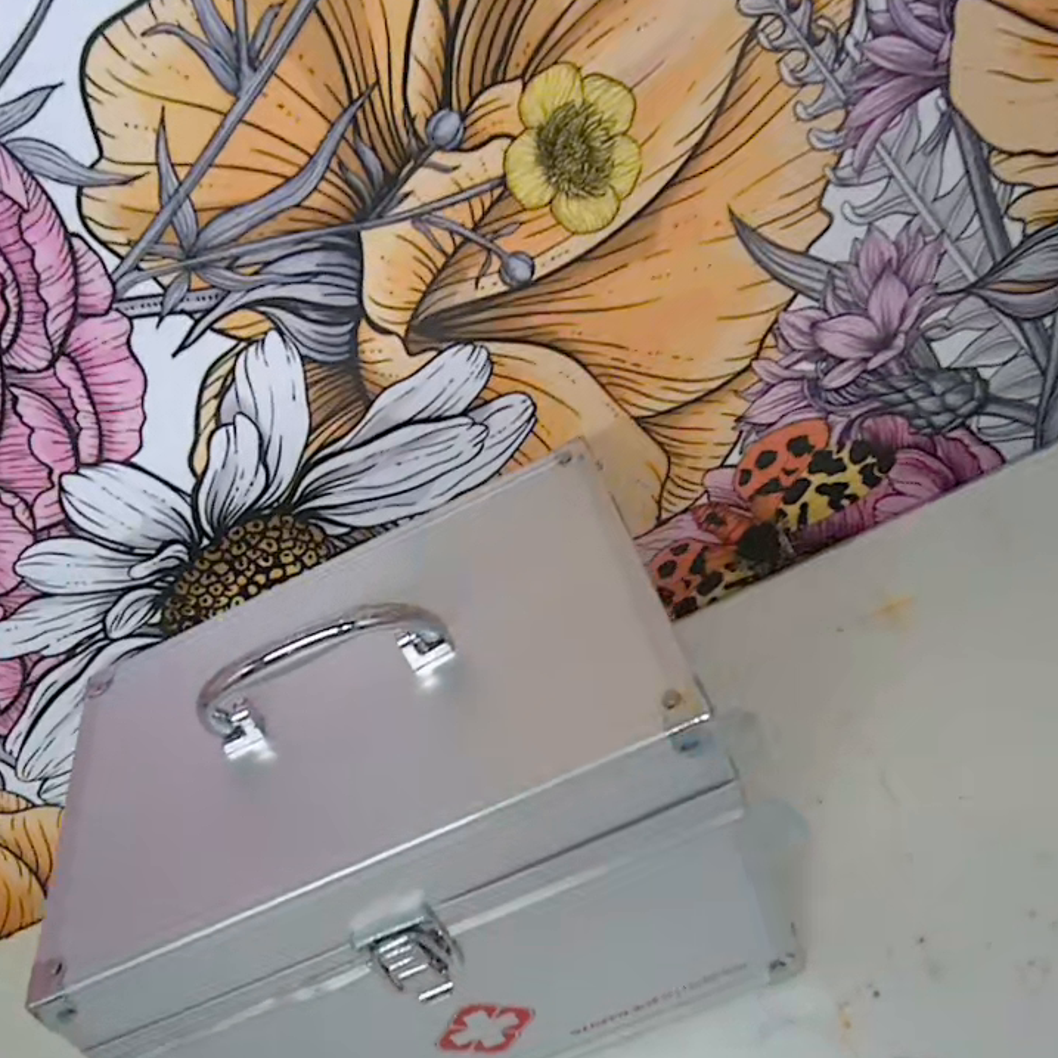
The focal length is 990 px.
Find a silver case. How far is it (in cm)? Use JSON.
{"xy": [511, 794], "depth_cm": 31.4}
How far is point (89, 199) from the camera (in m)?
0.40
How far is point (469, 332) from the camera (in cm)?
45.2
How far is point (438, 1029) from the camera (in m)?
0.38
